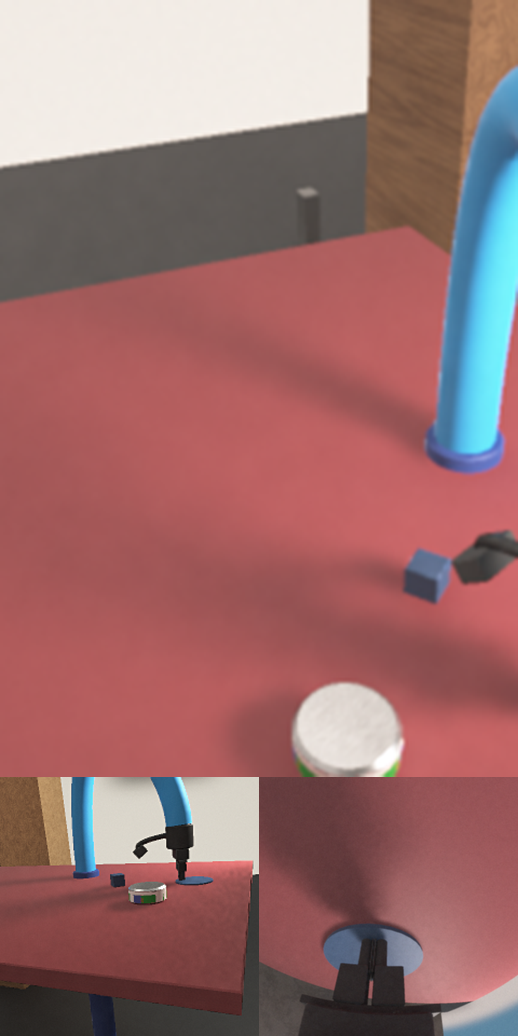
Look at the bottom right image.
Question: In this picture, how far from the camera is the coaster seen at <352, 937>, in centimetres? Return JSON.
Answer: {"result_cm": 12.0}

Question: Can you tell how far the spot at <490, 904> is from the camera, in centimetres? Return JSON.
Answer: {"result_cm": 10.3}

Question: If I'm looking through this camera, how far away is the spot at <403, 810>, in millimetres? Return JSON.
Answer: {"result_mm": 65}

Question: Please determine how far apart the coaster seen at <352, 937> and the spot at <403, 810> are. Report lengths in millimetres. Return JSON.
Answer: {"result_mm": 101}

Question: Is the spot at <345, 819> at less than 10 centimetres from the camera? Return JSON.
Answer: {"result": true}

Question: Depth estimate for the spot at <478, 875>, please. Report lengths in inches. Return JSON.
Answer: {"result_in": 3.4}

